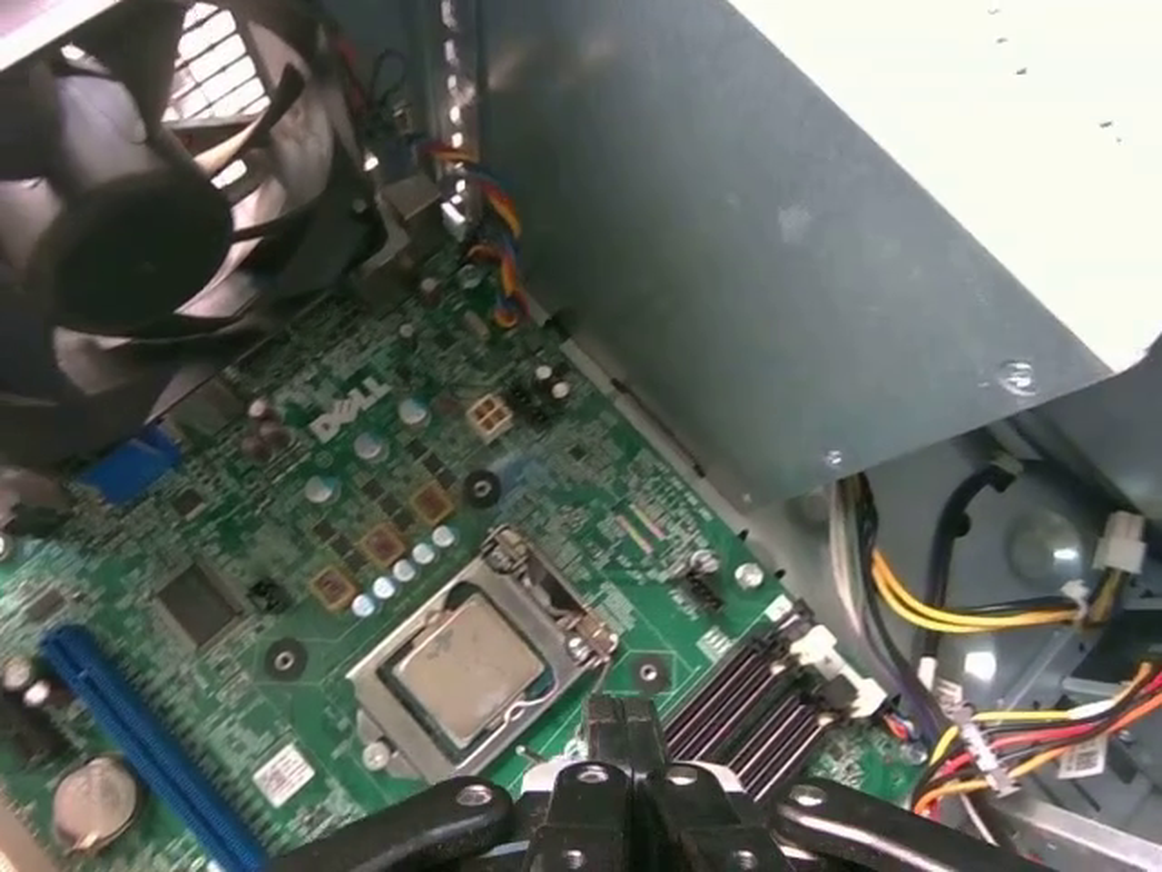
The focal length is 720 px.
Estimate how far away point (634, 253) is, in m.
0.174
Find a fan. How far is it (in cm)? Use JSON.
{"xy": [129, 198], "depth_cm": 11.6}
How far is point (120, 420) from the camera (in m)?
0.160
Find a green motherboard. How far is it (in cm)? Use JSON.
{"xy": [345, 502], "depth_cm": 21.7}
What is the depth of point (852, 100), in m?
0.098
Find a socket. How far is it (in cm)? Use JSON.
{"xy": [373, 694], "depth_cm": 20.3}
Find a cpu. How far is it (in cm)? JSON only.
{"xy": [471, 667], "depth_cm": 20.5}
